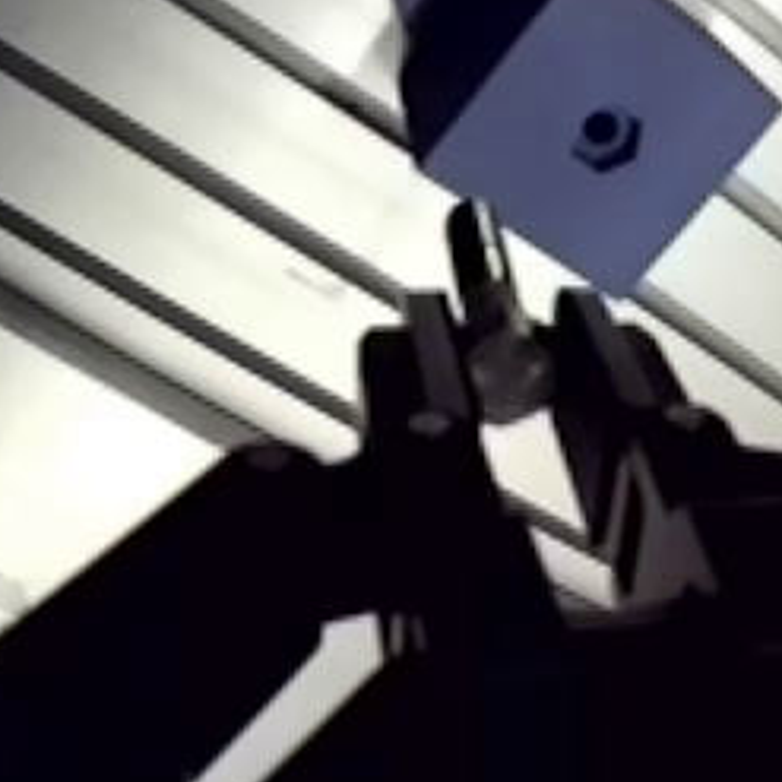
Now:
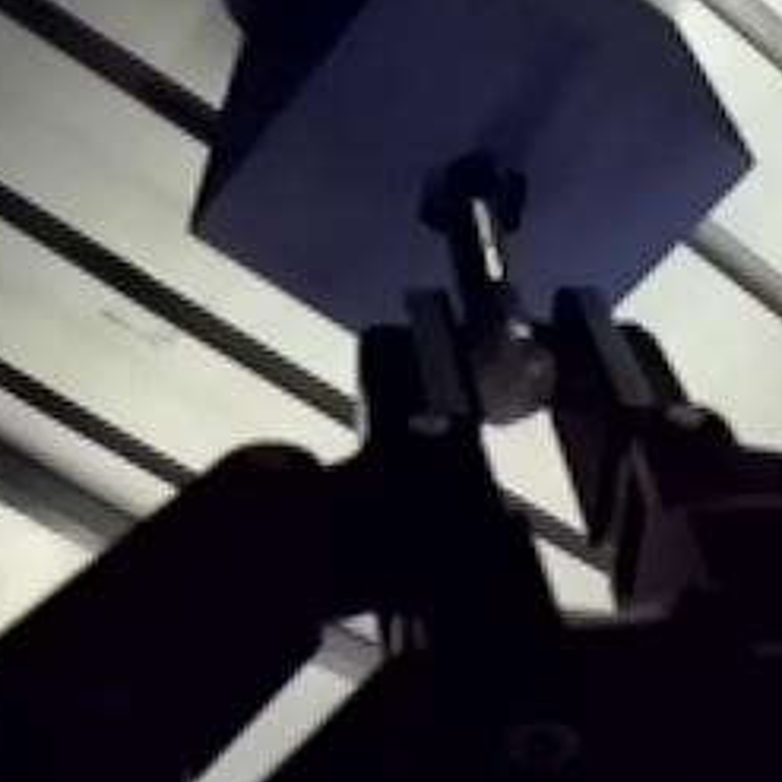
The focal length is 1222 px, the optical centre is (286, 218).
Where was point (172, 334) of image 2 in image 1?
[343, 286]
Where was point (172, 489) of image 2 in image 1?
[328, 421]
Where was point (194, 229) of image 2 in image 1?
[418, 169]
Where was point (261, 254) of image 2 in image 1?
[463, 185]
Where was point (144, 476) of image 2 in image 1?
[306, 411]
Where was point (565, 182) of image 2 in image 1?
[663, 126]
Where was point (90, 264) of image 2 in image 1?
[276, 233]
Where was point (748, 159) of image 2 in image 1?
[779, 107]
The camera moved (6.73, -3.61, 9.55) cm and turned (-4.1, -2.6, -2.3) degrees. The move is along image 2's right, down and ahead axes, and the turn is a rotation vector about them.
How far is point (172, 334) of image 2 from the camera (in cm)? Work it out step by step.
Match in image 1: (343, 286)
Lens distortion: small
Corrected for the turn = (343, 286) rotated by (4.1, 2.6, 2.3) degrees = (398, 202)
Shift in x = 398 - 172 = 226 px
Pixels from centre = 398 - 286 = 112 px
Depth = (focal length * move right - pixels from centre * move ahead) / shift = (1222 * 6.73 - 112 * 9.55) / 226 = (8224.06 - 1069.6) / 226 = 7154.46 / 226 = 31.7 cm
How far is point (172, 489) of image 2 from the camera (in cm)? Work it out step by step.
Match in image 1: (328, 421)
Lens distortion: small
Corrected for the turn = (328, 421) rotated by (4.1, 2.6, 2.3) degrees = (377, 335)
Shift in x = 377 - 172 = 205 px
Pixels from centre = 377 - 286 = 91 px
Depth = (focal length * move right - pixels from centre * move ahead) / shift = (1222 * 6.73 - 91 * 9.55) / 205 = (8224.06 - 869.05) / 205 = 7355.01 / 205 = 35.9 cm
